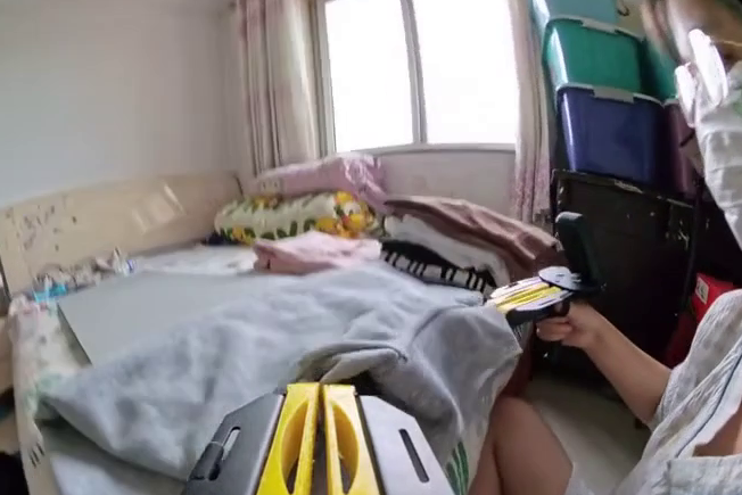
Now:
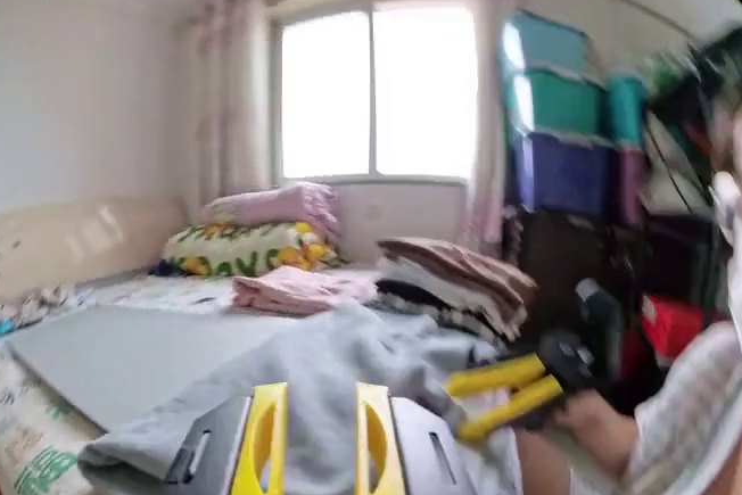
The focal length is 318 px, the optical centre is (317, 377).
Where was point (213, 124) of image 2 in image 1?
[260, 101]
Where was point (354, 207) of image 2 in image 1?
[401, 177]
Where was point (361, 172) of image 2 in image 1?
[408, 142]
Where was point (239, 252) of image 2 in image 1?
[281, 222]
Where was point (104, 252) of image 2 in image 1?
[165, 224]
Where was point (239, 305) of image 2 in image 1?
[258, 268]
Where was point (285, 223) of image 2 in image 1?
[325, 193]
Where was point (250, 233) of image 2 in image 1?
[293, 204]
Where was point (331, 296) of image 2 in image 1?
[340, 257]
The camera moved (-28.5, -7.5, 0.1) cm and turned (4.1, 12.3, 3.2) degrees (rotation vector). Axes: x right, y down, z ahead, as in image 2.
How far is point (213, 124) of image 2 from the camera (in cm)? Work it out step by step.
Same point in image 1: (260, 101)
Lens distortion: too large to triangulate
Depth ≈ 304.0 cm
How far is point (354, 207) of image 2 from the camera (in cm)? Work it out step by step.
Same point in image 1: (401, 177)
Lens distortion: too large to triangulate
Depth ≈ 309.7 cm
